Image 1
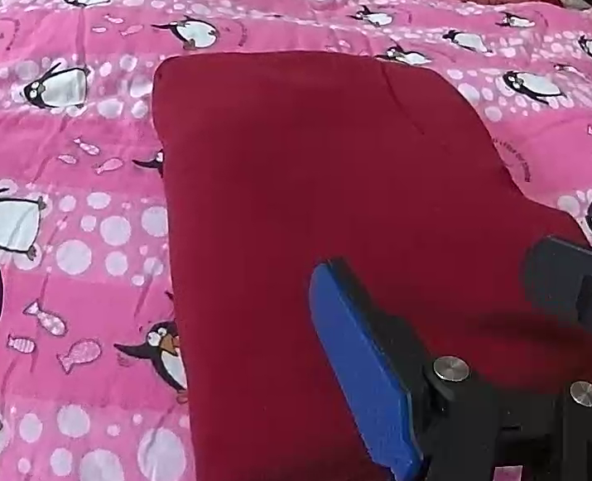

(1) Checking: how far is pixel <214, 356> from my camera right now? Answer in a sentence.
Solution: The image puts pixel <214, 356> at a depth of 17.6 centimeters.
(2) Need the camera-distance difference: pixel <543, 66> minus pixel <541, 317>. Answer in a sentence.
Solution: The extra depth of pixel <543, 66> over pixel <541, 317> is 28.1 centimeters.
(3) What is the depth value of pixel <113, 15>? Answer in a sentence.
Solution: Pixel <113, 15> sits 37.3 centimeters from the camera.
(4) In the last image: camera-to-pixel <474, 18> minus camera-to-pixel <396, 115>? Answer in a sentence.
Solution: The depth of pixel <474, 18> exceeds that of pixel <396, 115> by 28.3 centimeters.
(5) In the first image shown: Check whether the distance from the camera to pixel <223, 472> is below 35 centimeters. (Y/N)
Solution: Y.
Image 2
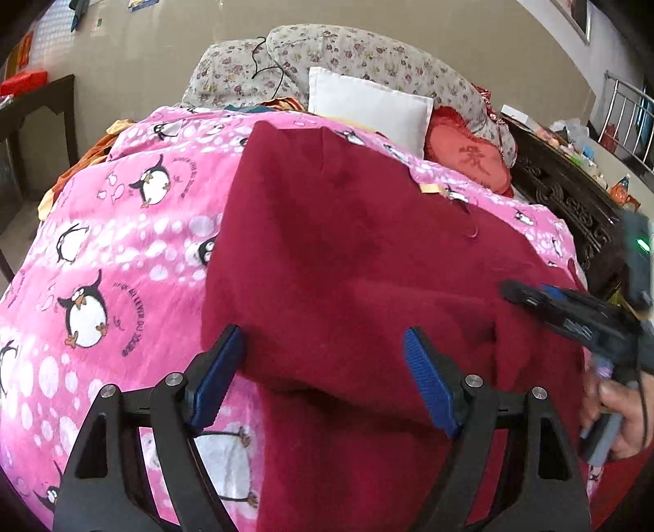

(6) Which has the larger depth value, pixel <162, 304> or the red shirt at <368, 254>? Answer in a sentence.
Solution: Between pixel <162, 304> and the red shirt at <368, 254>, the object deeper in the scene is the red shirt at <368, 254>.
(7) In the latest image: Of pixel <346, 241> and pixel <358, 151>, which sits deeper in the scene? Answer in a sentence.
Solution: Between pixel <346, 241> and pixel <358, 151>, the more distant from the lens is pixel <358, 151>.
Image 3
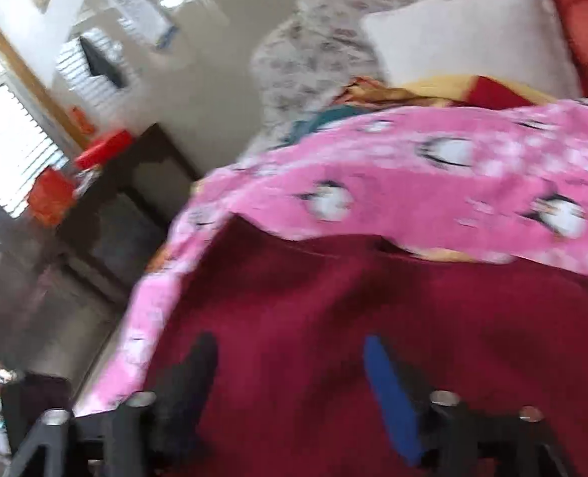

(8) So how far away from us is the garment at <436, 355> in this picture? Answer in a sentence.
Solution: The camera depth at the garment at <436, 355> is 13.5 centimeters.
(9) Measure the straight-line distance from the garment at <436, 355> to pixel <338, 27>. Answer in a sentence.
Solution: The distance of the garment at <436, 355> from pixel <338, 27> is about 73.7 centimeters.
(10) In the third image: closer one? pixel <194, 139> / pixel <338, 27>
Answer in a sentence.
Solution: From the camera's viewpoint, the closer of pixel <194, 139> and pixel <338, 27> is pixel <338, 27>.
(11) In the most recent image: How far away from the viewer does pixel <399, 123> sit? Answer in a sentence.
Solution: Pixel <399, 123> has a depth from the camera of 31.3 centimeters.
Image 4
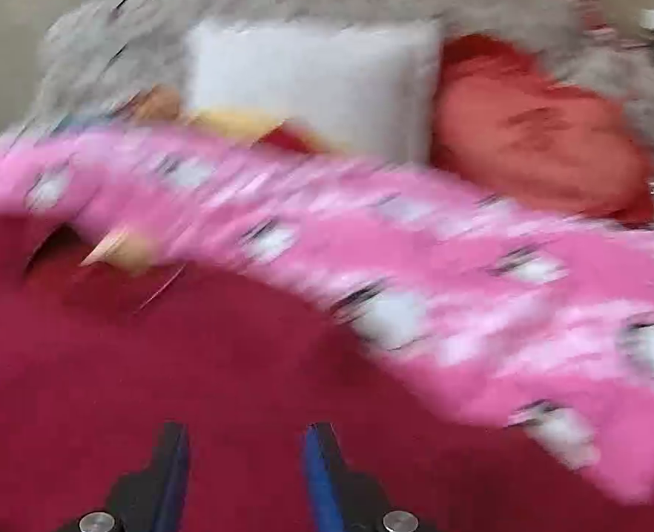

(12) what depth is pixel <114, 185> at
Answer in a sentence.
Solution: The camera depth at pixel <114, 185> is 35.1 centimeters.
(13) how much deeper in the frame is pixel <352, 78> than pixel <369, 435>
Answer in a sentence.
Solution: From the camera, pixel <352, 78> is more distant than pixel <369, 435> by 48.2 centimeters.
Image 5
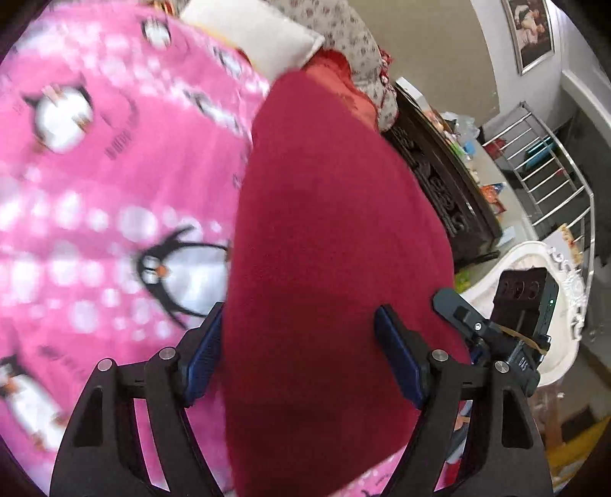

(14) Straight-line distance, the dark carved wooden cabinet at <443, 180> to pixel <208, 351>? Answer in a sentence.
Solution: Going straight from the dark carved wooden cabinet at <443, 180> to pixel <208, 351> covers 114.2 centimeters.
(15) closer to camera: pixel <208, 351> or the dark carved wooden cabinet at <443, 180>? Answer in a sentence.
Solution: In the depth comparison of pixel <208, 351> and the dark carved wooden cabinet at <443, 180>, the closer one is pixel <208, 351>.
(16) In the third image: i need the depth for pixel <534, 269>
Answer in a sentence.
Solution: The camera depth at pixel <534, 269> is 13.3 centimeters.
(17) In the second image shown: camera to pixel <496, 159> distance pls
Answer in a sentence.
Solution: The image puts pixel <496, 159> at a depth of 71.5 centimeters.
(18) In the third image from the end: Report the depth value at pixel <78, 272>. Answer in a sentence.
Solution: The image puts pixel <78, 272> at a depth of 177.6 centimeters.
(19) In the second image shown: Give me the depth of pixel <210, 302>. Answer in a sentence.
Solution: From where the picture was taken, pixel <210, 302> is about 12.7 centimeters away.
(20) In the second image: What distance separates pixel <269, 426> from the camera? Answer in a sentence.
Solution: The depth of pixel <269, 426> is 11.1 centimeters.
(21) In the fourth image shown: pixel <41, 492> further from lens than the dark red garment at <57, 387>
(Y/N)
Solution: N.
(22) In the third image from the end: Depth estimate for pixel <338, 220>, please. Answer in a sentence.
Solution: Pixel <338, 220> is at a depth of 24.7 centimeters.
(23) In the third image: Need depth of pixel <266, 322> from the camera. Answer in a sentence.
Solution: The depth of pixel <266, 322> is 19.5 centimeters.
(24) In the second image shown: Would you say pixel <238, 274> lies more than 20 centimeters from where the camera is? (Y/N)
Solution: N.
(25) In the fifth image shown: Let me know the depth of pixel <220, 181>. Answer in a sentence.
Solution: In camera coordinates, pixel <220, 181> has a depth of 12.0 centimeters.
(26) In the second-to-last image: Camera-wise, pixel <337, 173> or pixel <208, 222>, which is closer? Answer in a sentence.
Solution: Comparing pixel <337, 173> and pixel <208, 222>, the smaller distance from the camera belongs to pixel <208, 222>.
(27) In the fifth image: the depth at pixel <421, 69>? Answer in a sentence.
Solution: Relative to the camera, pixel <421, 69> sits at a depth of 97.8 centimeters.
